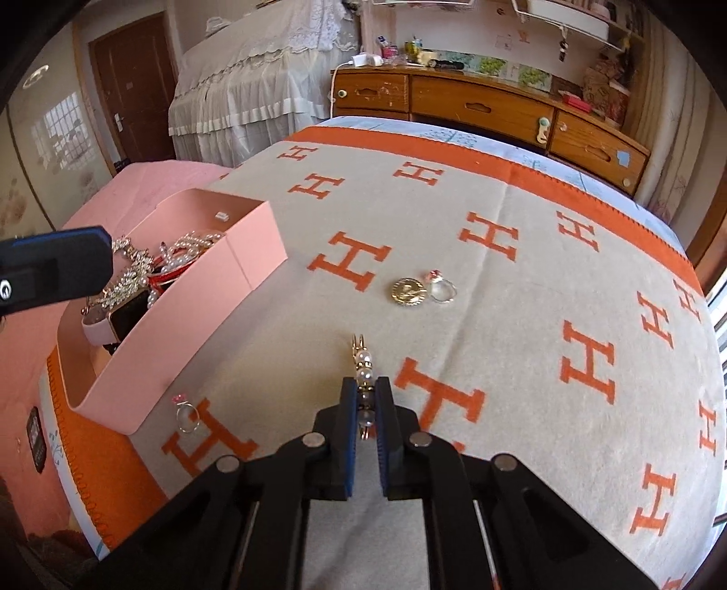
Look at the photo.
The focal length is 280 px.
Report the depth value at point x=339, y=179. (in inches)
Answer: 10.3 in, roughly.
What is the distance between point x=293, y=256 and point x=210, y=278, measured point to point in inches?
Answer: My estimate is 2.7 in.
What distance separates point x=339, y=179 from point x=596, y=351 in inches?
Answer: 10.7 in
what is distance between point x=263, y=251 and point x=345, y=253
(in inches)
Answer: Approximately 2.2 in.
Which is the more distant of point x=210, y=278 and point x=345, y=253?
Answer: Point x=345, y=253 is deeper.
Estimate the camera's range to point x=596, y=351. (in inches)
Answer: Roughly 5.1 in.
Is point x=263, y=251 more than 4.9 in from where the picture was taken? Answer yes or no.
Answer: yes
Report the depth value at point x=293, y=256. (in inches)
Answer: Close to 7.6 in.
